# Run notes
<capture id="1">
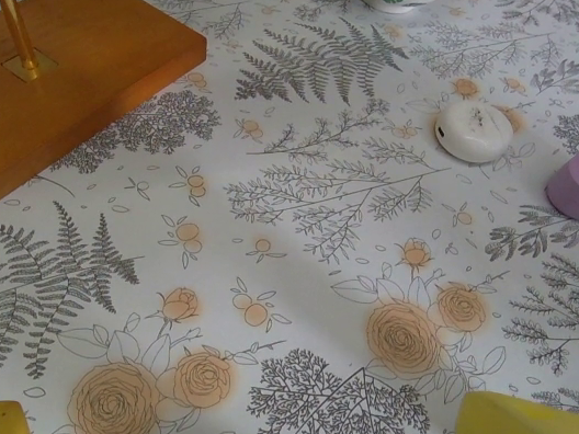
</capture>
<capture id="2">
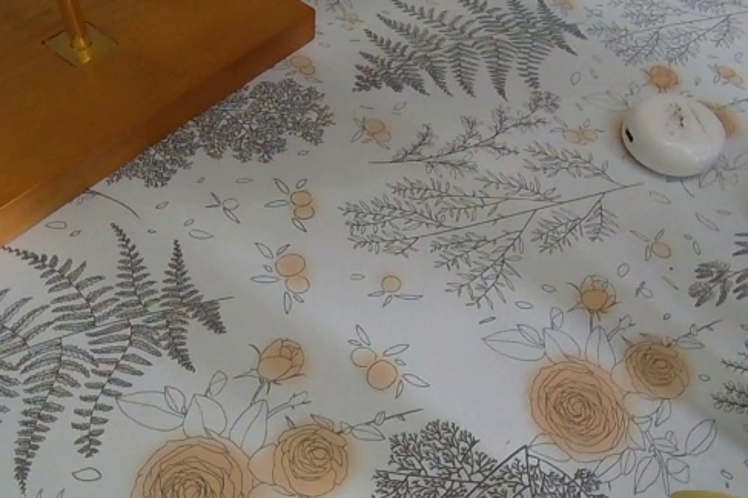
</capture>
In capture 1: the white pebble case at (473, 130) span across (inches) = 1.9
